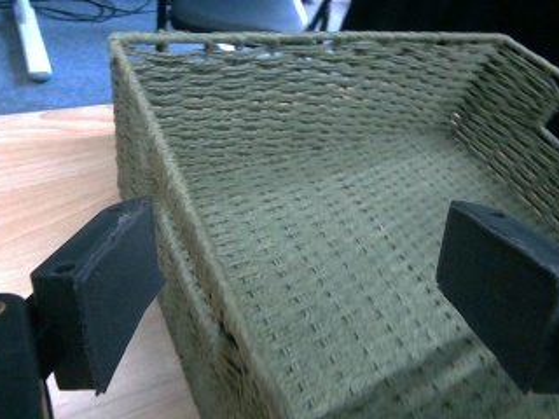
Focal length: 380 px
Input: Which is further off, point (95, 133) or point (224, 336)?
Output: Point (95, 133), it's more distant.
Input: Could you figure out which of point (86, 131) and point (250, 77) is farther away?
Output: Point (86, 131) is further.
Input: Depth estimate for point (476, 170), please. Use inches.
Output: Somewhere near 16.7 inches.
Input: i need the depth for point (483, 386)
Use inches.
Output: 10.0 inches, roughly.
